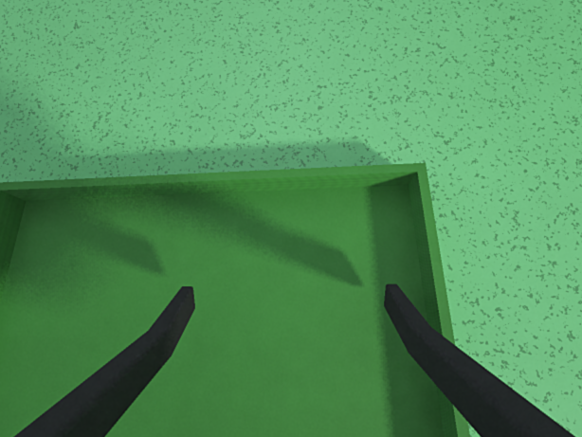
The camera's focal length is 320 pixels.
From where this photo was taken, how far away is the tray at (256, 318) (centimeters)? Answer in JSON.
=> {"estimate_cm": 13.1}
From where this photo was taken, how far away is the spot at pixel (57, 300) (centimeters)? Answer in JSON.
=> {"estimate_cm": 13.8}
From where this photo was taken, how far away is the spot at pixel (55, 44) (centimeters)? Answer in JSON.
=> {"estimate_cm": 18.8}
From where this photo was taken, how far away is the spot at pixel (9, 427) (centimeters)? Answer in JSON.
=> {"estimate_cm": 12.4}
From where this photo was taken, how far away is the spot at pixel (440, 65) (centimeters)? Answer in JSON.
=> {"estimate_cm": 16.6}
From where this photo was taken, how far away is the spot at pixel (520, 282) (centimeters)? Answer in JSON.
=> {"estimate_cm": 13.1}
